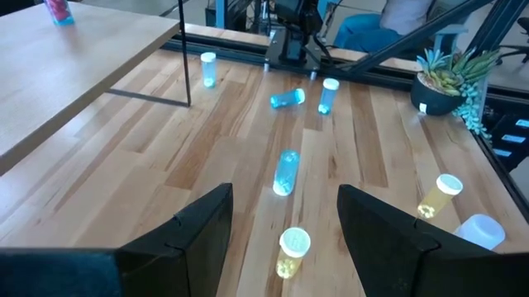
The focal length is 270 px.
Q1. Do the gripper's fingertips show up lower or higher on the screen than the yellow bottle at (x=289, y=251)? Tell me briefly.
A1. The gripper's fingertips are higher in the picture.

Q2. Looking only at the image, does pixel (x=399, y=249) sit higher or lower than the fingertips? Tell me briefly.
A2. In the image, pixel (x=399, y=249) appears lower than the fingertips.

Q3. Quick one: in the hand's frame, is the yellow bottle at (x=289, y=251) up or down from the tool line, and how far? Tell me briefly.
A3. Move the gripper 108mm down.

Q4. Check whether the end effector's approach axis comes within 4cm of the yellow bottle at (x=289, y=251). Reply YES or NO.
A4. NO.

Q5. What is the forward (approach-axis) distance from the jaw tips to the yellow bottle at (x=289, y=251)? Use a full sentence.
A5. Counting only the direction the gripper points, the yellow bottle at (x=289, y=251) is ahead of the jaw tips by 95mm.

